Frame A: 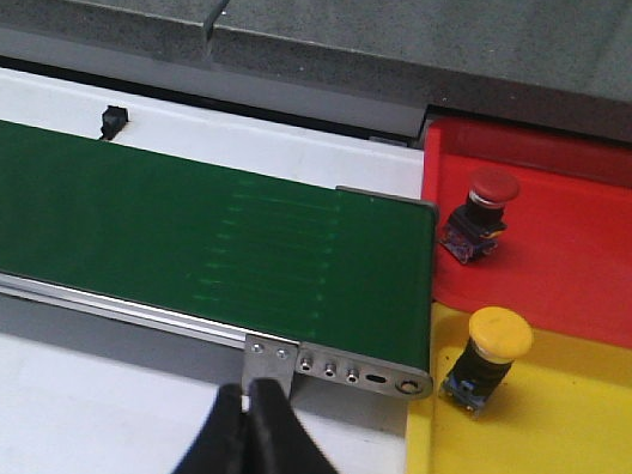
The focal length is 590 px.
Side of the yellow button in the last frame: right.
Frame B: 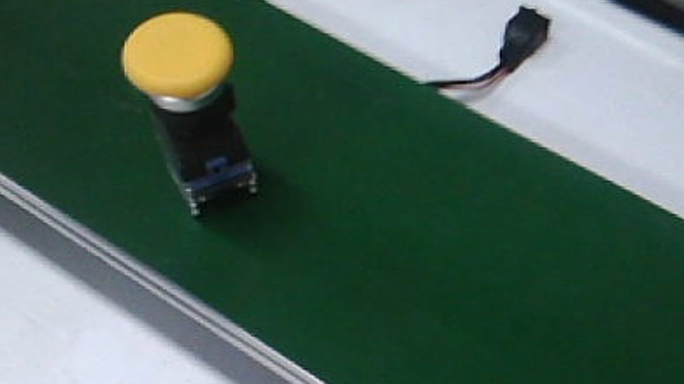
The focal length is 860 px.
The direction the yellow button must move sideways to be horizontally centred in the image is right.
